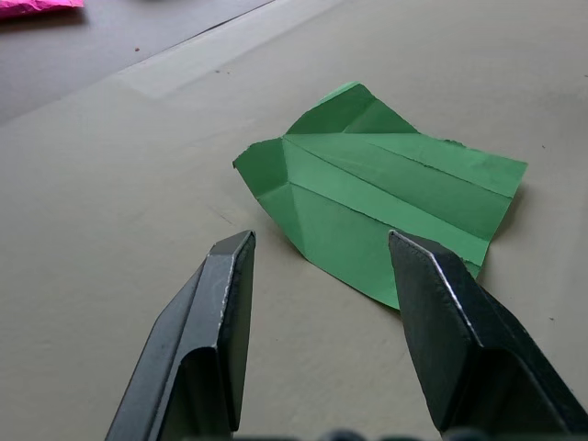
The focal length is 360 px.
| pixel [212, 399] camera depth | 2.5 inches |
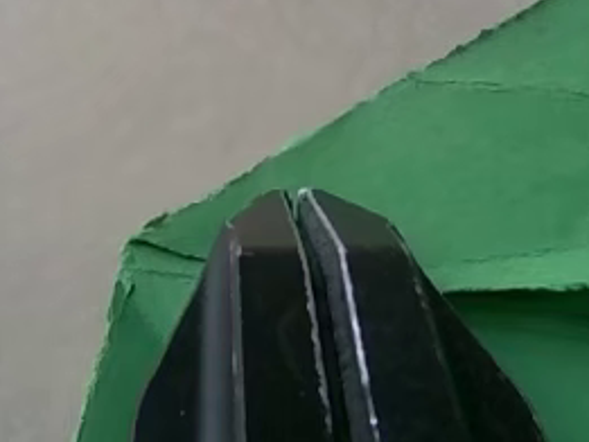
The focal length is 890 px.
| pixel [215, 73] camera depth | 4.6 inches |
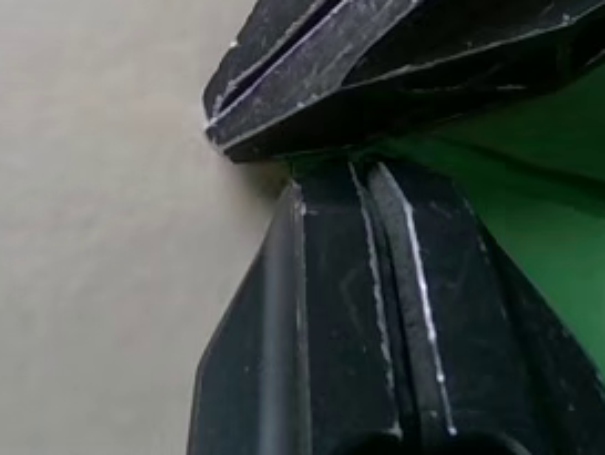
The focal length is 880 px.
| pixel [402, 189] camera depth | 3.2 inches |
